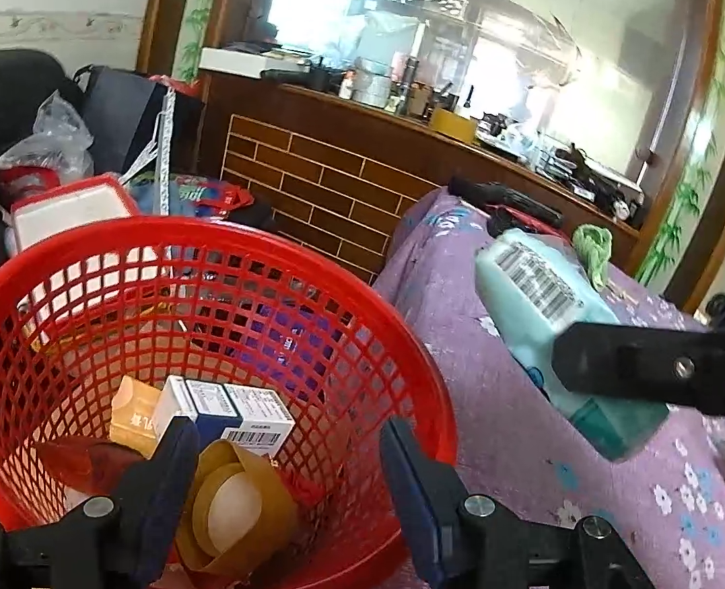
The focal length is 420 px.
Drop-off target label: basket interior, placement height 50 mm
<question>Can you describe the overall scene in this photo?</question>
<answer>A red plastic basket holding small boxes and other items stands in a cluttered room, with black gripper parts in the foreground. To the right is a purple floral cloth, with a pale blue-green package in front of it. Behind them, a wooden ledge in front of a large mirror or glass panel is crowded with bottles and odds and ends.</answer>
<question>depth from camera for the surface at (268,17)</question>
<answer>40.7 inches</answer>
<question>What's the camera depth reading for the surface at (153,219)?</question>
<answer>7.9 inches</answer>
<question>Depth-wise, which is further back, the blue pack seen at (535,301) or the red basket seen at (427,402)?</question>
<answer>The red basket</answer>
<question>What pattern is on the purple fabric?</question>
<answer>It has a floral pattern with white and blue flowers.</answer>
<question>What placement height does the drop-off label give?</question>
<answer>50 mm</answer>
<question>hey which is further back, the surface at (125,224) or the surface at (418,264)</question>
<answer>The surface at (418,264)</answer>
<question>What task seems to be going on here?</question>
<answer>Moving items into or out of a basket</answer>
